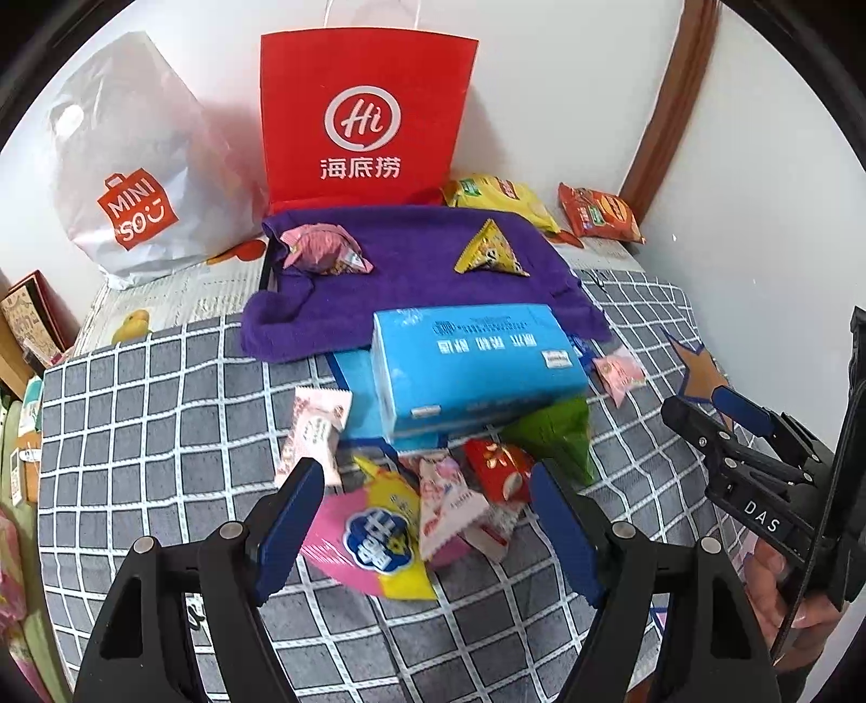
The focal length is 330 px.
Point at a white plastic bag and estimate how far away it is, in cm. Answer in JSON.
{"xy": [161, 223], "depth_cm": 25.3}
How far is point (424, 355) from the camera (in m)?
0.224
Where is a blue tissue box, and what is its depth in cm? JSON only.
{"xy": [467, 367], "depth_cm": 22.6}
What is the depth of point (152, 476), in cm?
19.0
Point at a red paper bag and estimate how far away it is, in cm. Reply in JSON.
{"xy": [362, 108], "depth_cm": 27.1}
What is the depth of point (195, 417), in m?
0.222
